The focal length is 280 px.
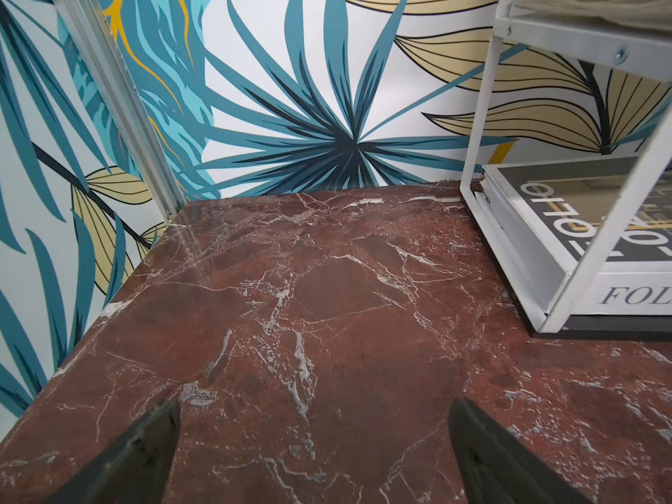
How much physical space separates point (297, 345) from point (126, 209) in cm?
34.2

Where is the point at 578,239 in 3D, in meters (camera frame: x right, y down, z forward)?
(0.183, -0.009, 0.232)

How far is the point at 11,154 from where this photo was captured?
0.814 ft

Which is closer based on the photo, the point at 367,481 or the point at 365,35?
the point at 367,481

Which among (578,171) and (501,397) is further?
(578,171)

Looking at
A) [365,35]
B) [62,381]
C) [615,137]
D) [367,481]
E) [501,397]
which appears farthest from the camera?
[615,137]

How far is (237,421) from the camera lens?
0.196 m

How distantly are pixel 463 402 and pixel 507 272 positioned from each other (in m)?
0.204

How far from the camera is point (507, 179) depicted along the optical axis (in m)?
0.310

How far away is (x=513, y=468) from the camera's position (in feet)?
0.229

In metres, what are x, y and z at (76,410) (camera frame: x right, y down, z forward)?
(-0.205, 0.117, 0.205)

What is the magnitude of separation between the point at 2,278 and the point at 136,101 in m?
0.263

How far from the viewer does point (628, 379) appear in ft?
0.677

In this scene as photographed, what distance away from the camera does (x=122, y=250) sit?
1.247 feet

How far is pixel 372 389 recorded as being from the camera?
0.209 meters

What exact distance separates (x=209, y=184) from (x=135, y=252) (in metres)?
0.152

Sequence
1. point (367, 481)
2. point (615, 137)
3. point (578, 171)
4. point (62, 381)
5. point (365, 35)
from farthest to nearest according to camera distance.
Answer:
point (615, 137) > point (365, 35) > point (578, 171) > point (62, 381) > point (367, 481)

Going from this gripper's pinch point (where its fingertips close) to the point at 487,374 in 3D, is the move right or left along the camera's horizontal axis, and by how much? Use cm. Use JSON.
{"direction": "right", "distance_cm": 11.5}

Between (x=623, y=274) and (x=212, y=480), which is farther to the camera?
(x=623, y=274)

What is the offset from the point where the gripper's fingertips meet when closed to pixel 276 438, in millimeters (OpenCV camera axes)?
(-32, 67, 92)

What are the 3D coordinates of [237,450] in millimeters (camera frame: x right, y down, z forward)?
(-66, 123, 183)

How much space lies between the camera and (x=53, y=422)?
0.652 feet

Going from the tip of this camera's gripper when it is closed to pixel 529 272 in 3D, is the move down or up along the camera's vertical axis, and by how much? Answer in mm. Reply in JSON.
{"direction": "up", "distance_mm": 35}

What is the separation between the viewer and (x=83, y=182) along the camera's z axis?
0.323 metres

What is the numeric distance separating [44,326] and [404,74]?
1.635 ft

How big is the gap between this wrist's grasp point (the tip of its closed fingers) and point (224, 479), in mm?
129

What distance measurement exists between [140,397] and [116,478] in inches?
7.48
